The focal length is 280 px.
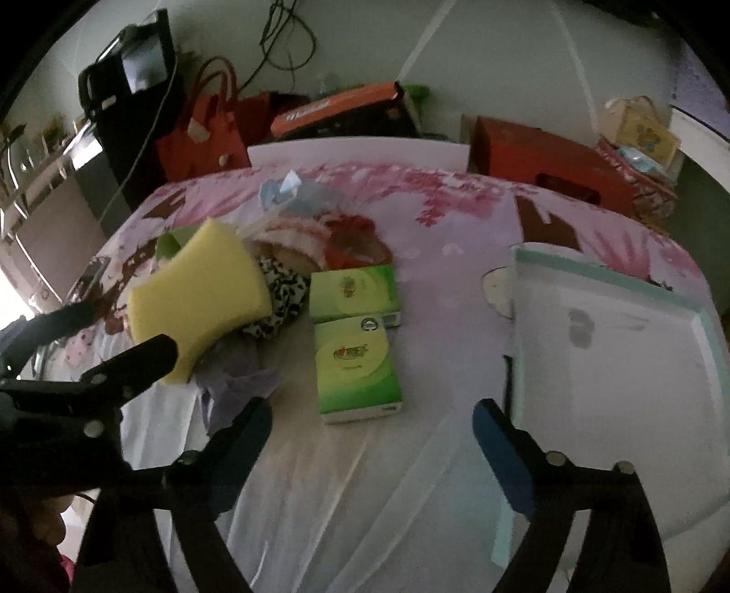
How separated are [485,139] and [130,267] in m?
0.621

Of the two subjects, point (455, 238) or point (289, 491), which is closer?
point (289, 491)

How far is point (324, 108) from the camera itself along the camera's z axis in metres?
0.351

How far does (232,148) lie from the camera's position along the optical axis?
437 mm

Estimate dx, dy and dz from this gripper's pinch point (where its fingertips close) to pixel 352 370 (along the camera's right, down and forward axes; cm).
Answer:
(-1.1, -0.9, 3.1)

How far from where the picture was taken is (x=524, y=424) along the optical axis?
0.488ft

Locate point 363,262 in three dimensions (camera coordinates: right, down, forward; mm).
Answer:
(-5, -48, 221)

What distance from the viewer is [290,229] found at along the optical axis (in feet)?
0.722

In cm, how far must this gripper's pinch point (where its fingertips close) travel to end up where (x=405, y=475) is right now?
5.5

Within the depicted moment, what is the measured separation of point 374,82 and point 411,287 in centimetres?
62.8

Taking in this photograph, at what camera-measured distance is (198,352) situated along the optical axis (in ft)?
0.473

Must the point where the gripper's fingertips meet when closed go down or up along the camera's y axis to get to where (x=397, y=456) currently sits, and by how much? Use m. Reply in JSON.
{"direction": "down", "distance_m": 0.041}

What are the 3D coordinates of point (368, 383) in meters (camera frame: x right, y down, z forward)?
(0.000, 0.034, 0.155)

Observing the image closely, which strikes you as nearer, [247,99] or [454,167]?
[454,167]

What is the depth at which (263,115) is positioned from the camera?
44.1 centimetres

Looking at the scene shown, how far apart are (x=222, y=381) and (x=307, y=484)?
7.8cm

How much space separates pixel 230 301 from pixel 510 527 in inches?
7.30

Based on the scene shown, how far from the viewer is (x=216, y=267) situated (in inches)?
5.56

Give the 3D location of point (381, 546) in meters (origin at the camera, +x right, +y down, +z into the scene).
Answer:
(0.007, 0.121, 0.116)

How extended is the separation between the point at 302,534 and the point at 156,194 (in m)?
0.628

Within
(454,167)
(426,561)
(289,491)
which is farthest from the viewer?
(454,167)

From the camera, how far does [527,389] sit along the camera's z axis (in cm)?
16.3

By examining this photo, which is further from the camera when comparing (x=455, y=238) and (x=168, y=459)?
(x=455, y=238)

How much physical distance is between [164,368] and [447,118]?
0.742 metres

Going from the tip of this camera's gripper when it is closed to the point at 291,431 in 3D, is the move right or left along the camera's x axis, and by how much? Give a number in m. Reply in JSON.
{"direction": "left", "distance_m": 0.049}

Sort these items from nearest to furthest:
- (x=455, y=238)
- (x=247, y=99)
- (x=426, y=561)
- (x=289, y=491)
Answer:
1. (x=426, y=561)
2. (x=289, y=491)
3. (x=455, y=238)
4. (x=247, y=99)

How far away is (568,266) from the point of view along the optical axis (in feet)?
0.656
